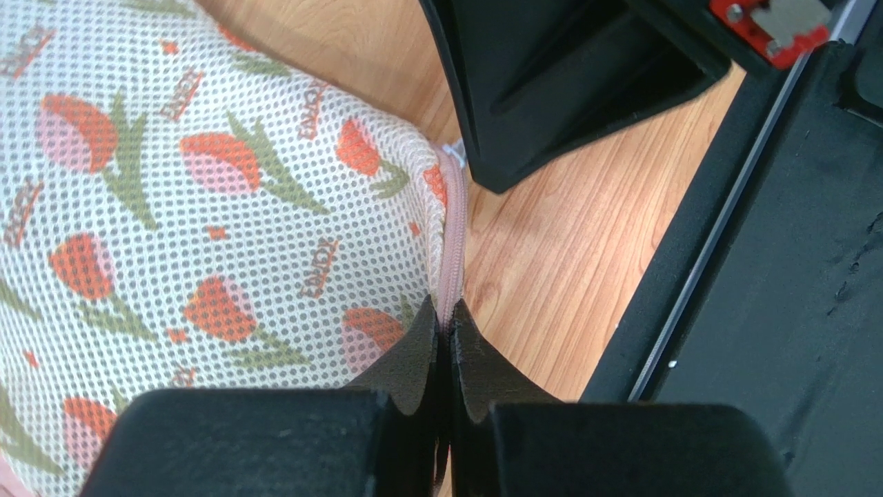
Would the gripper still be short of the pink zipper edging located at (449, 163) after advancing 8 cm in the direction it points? No
